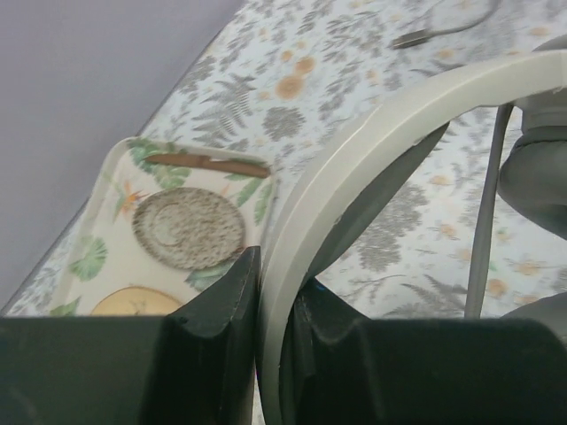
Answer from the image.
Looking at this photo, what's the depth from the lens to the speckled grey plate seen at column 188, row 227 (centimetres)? Looks like 49.6 cm.
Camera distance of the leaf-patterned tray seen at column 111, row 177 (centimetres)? That's 57.6 cm.
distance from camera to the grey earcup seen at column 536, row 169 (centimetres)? Approximately 12.0 cm.
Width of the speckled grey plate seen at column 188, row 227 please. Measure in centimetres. About 16.3 cm, judging by the image.
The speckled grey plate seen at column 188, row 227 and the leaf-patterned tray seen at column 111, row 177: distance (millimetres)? Just about 187 mm.
